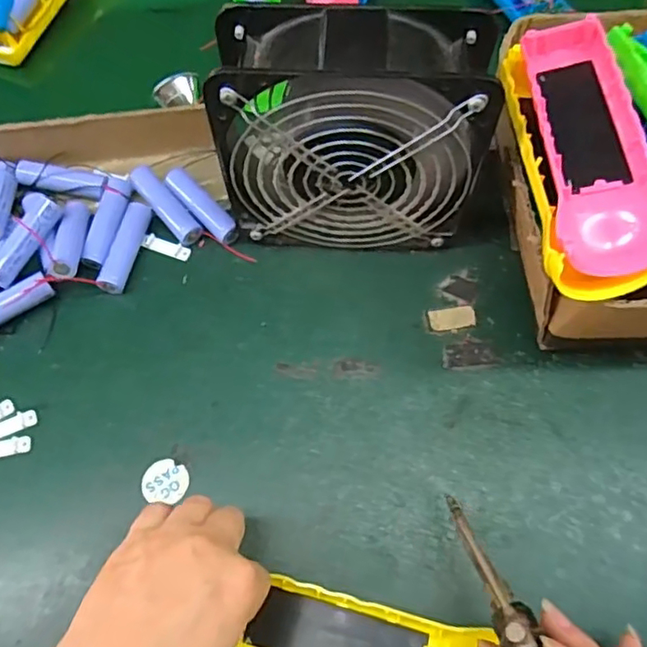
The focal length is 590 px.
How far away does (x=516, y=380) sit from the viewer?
36.9 centimetres

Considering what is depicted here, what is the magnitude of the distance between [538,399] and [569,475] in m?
0.048

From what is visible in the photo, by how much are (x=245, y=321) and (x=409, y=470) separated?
143mm

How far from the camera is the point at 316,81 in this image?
0.939 ft

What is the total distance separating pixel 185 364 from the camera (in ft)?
1.267

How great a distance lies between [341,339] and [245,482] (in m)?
0.108

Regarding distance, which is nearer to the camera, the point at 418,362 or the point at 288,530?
the point at 288,530

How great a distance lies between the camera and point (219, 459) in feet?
1.176

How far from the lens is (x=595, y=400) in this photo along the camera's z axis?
36.4cm

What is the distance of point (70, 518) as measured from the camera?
0.345 meters

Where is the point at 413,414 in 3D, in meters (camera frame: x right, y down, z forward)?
(0.056, 0.056, 0.365)

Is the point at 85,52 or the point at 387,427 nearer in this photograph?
the point at 387,427

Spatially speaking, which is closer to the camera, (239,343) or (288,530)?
(288,530)

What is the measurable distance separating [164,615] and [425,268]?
0.267 metres

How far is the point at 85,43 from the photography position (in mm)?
574

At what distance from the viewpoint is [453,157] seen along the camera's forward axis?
1.057ft

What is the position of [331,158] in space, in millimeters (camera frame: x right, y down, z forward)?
(5, -92, 328)

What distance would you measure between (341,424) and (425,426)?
0.051m

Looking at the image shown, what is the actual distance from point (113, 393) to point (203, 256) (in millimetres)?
112

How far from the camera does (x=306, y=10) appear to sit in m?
0.304

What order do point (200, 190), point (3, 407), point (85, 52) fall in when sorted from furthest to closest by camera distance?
1. point (85, 52)
2. point (200, 190)
3. point (3, 407)

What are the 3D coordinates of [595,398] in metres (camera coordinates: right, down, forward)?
(0.167, 0.046, 0.365)

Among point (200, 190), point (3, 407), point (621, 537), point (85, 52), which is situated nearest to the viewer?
point (621, 537)
